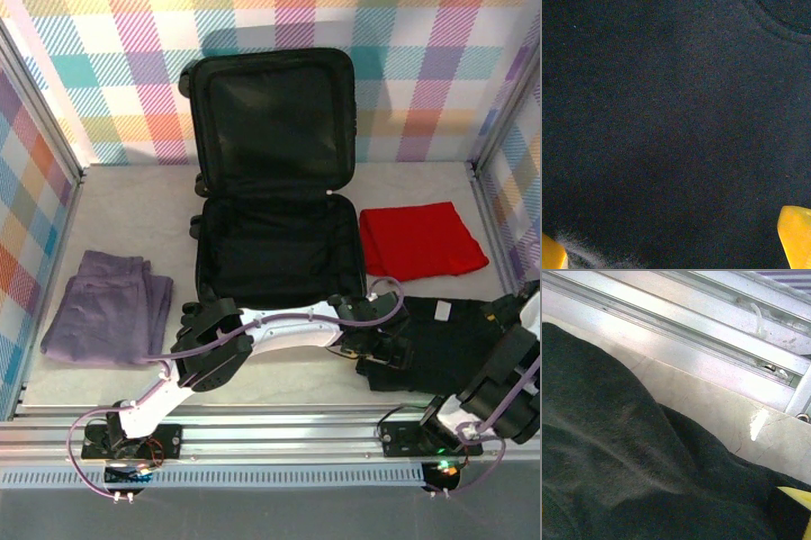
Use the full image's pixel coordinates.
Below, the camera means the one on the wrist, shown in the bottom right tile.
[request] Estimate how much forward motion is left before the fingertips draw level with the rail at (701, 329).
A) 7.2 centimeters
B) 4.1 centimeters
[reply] A
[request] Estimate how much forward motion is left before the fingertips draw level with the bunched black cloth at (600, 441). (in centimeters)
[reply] 1.4 centimeters
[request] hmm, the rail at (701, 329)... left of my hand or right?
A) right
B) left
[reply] A
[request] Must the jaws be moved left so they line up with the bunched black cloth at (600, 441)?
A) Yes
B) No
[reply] A
